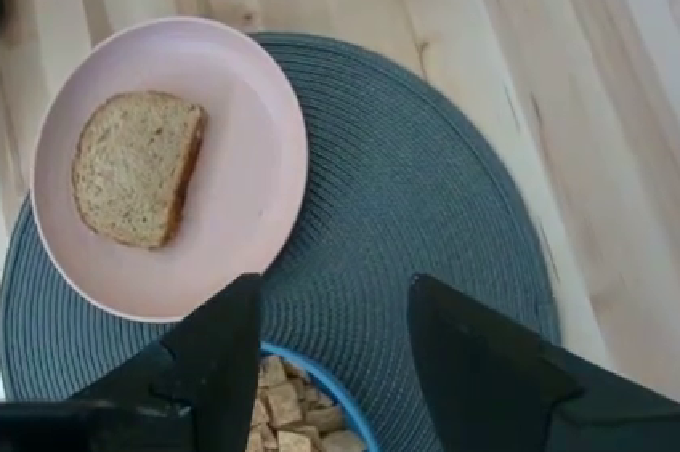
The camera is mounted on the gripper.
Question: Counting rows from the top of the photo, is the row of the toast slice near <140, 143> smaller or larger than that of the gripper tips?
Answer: The row number is smaller for the toast slice near <140, 143>.

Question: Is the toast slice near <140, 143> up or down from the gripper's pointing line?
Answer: You'd move down.

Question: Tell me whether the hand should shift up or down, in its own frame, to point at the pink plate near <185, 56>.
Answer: Move the gripper up.

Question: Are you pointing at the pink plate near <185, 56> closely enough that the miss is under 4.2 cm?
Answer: Nope.

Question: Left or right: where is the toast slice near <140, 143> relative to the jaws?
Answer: I'd say left.

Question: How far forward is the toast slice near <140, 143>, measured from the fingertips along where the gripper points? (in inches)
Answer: Still 9.4 in.

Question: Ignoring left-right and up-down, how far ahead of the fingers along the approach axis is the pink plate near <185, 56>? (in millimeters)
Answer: It's 265 mm.

